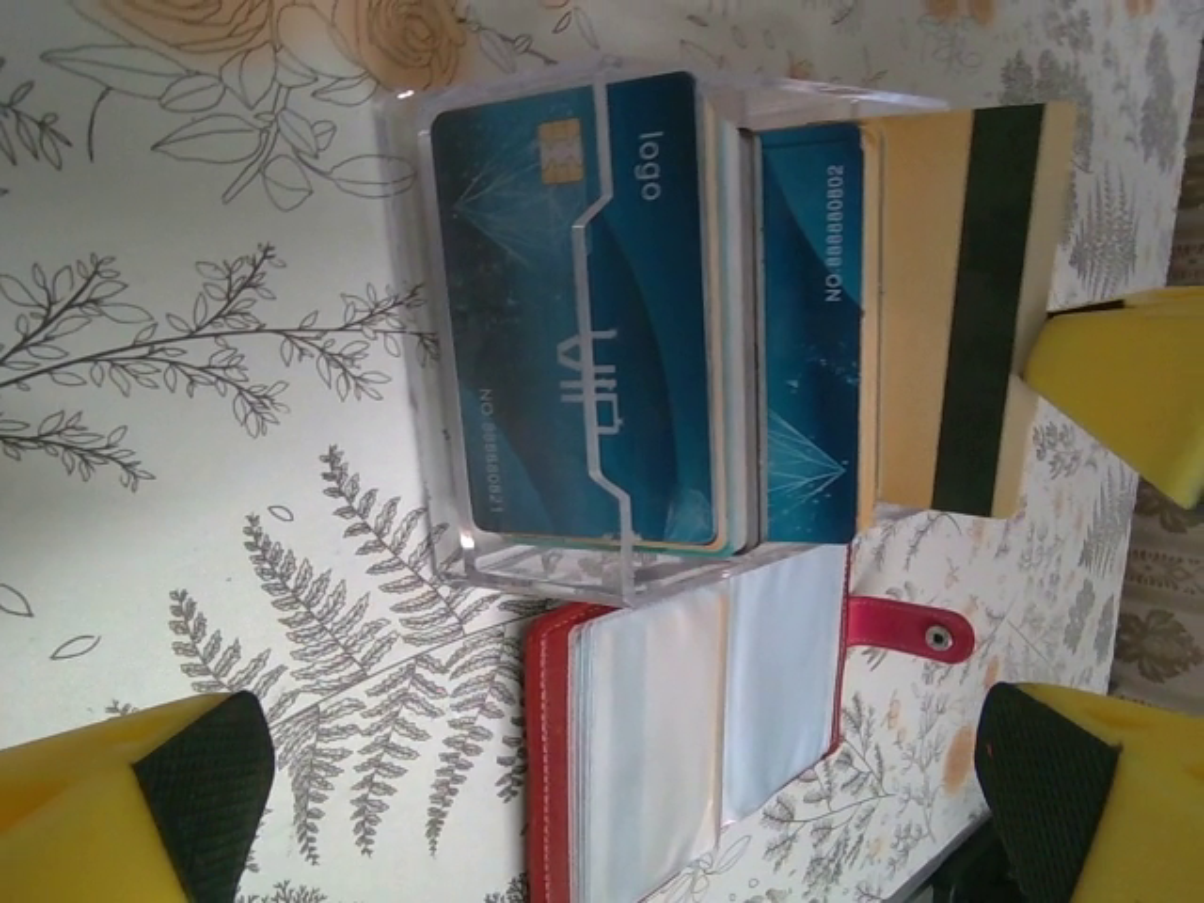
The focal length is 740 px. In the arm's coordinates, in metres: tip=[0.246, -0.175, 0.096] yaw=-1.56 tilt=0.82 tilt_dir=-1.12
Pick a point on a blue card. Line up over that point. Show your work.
Blue card: at (813, 187)
Spot straight below the gripper: (344, 584)
Error right in the picture ≈ 0.073 m
Error up in the picture ≈ 0.079 m
Picture right, in the arm's axes = (cos(yaw), sin(yaw)) = (cos(-1.56), sin(-1.56)) = (0.011, -1.000)
Picture up, in the arm's axes = (-sin(yaw), cos(yaw)) = (1.000, 0.011)
Move = error right × picture right + error up × picture up = 0.073 × (0.011, -1.000) + 0.079 × (1.000, 0.011) = (0.080, -0.072) m
Target = tip + move = (0.246, -0.175) + (0.080, -0.072) = (0.326, -0.247) m
Length of the move = √(0.080² + (-0.072)²) = 0.108 m
Already lined up (within 0.02 m)? 0.108 ≥ 0.02, so no
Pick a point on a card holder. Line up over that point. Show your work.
Card holder: at (674, 713)
Spot straight below the gripper: (344, 584)
Error right in the picture ≈ 0.093 m
Error up in the picture ≈ -0.060 m
Picture right, in the arm's axes = (cos(yaw), sin(yaw)) = (cos(-1.56), sin(-1.56)) = (0.011, -1.000)
Picture up, in the arm's axes = (-sin(yaw), cos(yaw)) = (1.000, 0.011)
Move = error right × picture right + error up × picture up = 0.093 × (0.011, -1.000) + (-0.060) × (1.000, 0.011) = (-0.059, -0.094) m
Target = tip + move = (0.246, -0.175) + (-0.059, -0.094) = (0.187, -0.269) m
Length of the move = √((-0.059)² + (-0.094)²) = 0.111 m
Already lined up (within 0.02 m)? 0.111 ≥ 0.02, so no
